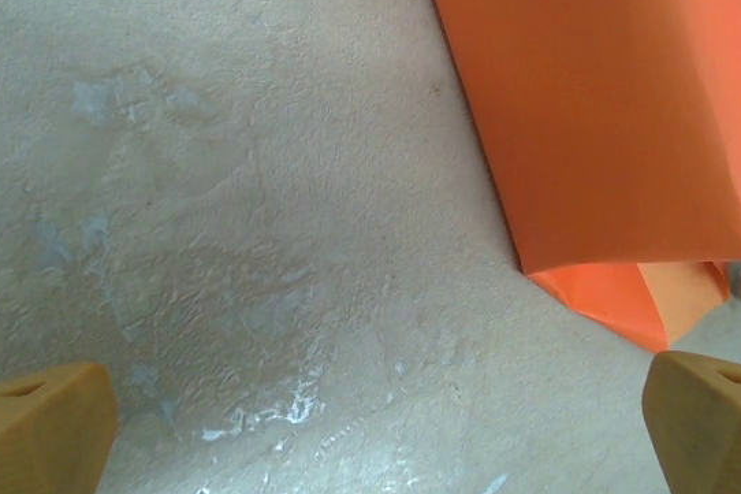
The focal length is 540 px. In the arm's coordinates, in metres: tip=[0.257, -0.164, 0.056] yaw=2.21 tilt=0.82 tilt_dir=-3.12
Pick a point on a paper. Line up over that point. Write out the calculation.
Paper: pixel (607, 52)
Where the gripper would land: (282, 353)
Gap right in the image: about 0.055 m
Gap up in the image: about 0.069 m
Image right, in the arm's axes = (cos(yaw), sin(yaw)) = (cos(2.21), sin(2.21)) = (-0.597, 0.803)
Image up, in the arm's axes = (-sin(yaw), cos(yaw)) = (-0.803, -0.597)
Move = gap right * image right + gap up * image up = 0.055 * (-0.597, 0.803) + 0.069 * (-0.803, -0.597) = (-0.088, 0.003) m
Target = tip + move = (0.257, -0.164) + (-0.088, 0.003) = (0.169, -0.161) m
Distance to move = sqrt((-0.088)^2 + 0.003^2) = 0.088 m
Lined up before moving (within 0.02 m)? 0.088 >= 0.02, so no
